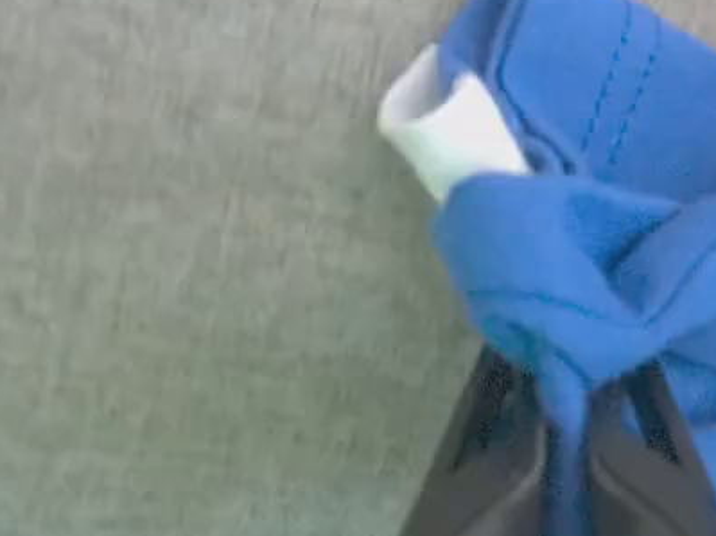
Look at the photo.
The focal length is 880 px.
The surface at (264, 495) lies at a distance from the surface at (128, 257) of about 3 cm.
The surface at (128, 257) lies at roughly 11 cm from the camera.
From the lens, the surface at (354, 268) is about 12 cm away.
The depth at the surface at (108, 38) is 11 cm.
From the look of it, the surface at (122, 459) is 11 cm from the camera.
